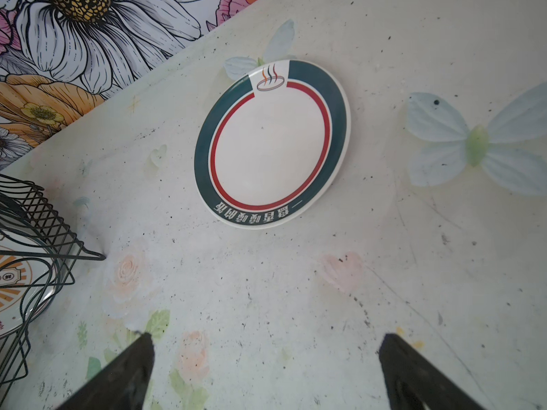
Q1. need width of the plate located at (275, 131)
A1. 17.7 cm

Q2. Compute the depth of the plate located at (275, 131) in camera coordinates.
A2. 25.8 cm

